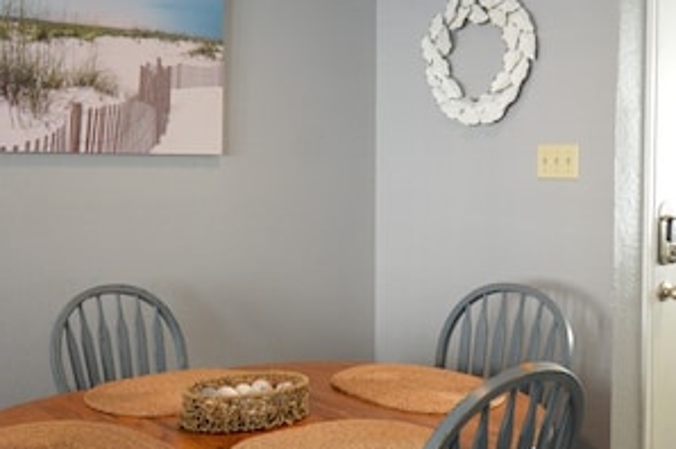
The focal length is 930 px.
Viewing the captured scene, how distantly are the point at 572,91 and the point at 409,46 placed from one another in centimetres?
75

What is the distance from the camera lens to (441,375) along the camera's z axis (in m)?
2.51

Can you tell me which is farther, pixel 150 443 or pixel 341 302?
pixel 341 302

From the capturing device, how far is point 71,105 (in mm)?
2761

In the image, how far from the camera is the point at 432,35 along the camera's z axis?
10.8 feet

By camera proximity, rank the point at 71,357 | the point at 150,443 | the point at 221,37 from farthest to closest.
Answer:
1. the point at 221,37
2. the point at 71,357
3. the point at 150,443

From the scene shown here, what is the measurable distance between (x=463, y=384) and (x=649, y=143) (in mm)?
1034

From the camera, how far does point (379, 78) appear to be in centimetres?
357

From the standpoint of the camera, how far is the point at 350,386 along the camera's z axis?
2.35 m

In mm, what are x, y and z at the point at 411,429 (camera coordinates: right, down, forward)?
(156, 437, 1992)

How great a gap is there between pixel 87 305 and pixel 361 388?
1.00 meters

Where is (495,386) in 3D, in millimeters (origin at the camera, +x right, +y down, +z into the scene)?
(263, 272, 1574)

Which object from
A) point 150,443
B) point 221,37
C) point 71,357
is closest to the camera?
point 150,443

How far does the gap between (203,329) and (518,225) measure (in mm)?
1109

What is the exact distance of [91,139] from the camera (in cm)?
281

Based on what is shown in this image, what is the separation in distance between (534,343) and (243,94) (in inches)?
50.6

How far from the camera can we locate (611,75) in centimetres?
280

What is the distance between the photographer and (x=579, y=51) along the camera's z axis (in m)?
2.88

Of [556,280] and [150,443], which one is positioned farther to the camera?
[556,280]

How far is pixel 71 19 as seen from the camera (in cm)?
273

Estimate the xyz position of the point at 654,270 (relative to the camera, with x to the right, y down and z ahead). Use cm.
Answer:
(99, 14, 295)

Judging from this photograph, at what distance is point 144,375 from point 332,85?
138 cm

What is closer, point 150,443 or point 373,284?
point 150,443
